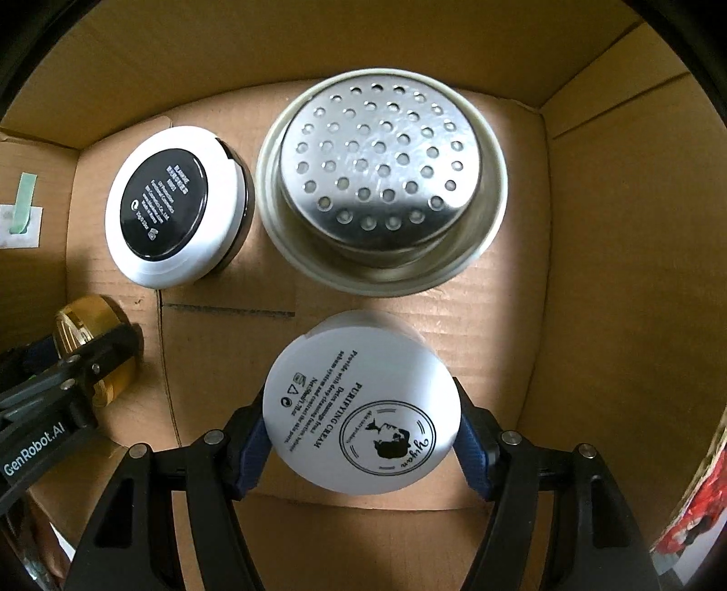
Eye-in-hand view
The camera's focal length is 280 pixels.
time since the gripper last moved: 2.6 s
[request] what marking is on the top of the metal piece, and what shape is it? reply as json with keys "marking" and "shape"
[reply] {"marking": "holes", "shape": "round"}
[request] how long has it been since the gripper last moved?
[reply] 2.6 s
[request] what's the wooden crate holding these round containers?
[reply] it's not a wooden crate, it's a cardboard box.
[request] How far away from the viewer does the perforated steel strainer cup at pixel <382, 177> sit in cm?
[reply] approximately 5.7 cm
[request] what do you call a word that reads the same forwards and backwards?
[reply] a palindrome
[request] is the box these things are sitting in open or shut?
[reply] it's open, since you can see right down inside it.
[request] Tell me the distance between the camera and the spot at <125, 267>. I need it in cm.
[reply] approximately 8.4 cm
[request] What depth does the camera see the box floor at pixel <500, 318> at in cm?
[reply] approximately 12.3 cm
